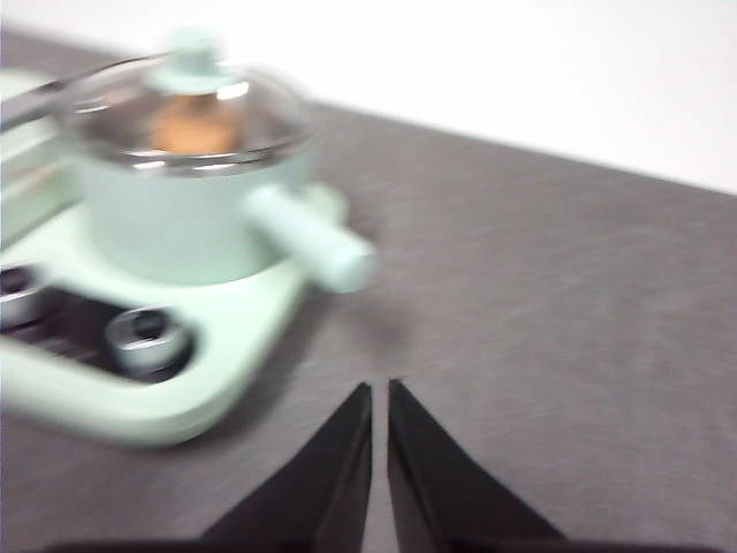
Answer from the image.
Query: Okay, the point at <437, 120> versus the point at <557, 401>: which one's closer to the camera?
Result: point at <557, 401>
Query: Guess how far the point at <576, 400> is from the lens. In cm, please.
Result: 37.9
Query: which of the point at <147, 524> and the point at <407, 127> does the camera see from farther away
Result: point at <407, 127>
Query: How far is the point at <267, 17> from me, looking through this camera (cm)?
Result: 71.8
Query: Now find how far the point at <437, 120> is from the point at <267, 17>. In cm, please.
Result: 27.2
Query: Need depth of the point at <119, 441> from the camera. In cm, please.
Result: 30.8
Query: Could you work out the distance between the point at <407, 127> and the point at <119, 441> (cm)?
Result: 54.9
